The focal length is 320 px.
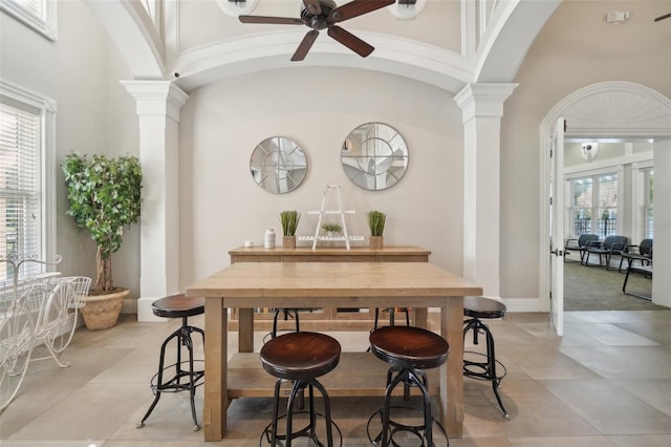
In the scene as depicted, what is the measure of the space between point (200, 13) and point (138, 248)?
3080mm

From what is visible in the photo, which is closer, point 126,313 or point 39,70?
point 39,70

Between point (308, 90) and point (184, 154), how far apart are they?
74.1 inches

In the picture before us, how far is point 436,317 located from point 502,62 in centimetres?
314

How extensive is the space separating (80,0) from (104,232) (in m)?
2.73

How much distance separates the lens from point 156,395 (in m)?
2.08

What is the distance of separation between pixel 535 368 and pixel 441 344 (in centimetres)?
169

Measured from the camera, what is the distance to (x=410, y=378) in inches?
65.2

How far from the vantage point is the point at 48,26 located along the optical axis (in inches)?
131

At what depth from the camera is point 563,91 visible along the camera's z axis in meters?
4.23

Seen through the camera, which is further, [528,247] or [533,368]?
[528,247]

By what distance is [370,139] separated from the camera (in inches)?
169

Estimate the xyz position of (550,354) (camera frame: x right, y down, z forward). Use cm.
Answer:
(204, 123, 303)

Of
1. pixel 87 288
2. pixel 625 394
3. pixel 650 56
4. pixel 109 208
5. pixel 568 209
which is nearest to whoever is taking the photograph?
pixel 625 394

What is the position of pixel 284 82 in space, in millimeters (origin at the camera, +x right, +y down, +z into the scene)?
(-681, -1888, 4293)

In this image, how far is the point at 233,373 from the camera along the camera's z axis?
2152mm

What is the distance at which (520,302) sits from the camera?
426 cm

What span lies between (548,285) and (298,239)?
3.36m

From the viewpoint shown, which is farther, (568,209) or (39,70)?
(568,209)

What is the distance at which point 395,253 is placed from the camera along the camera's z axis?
12.0 ft

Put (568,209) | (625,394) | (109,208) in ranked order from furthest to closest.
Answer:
1. (568,209)
2. (109,208)
3. (625,394)

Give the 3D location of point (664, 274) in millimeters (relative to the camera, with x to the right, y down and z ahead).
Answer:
(4657, 720, 4543)

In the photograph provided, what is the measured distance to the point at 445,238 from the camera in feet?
14.3
